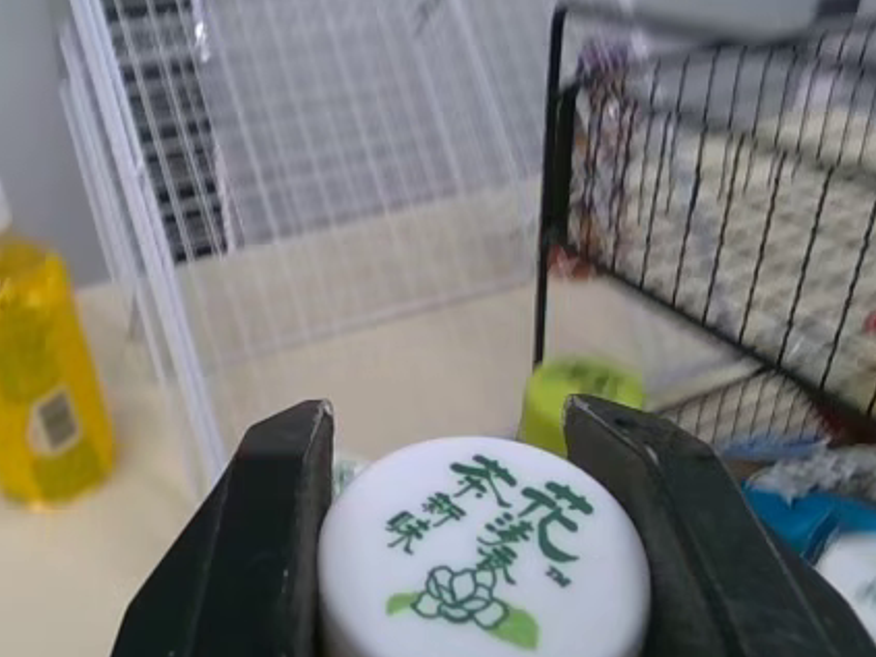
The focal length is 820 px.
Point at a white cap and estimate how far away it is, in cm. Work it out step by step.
Position in the image: (485, 577)
Endpoints: (324, 627), (645, 627)
Size in the image = 645 - 324 = 321 px
True size ≈ 2.7 cm
Depth = focal length * true size / size in the image = 820 * 2.7 / 321 = 6.9 cm
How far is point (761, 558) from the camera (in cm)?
6.5
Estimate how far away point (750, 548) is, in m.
0.07
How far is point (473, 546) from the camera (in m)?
0.07
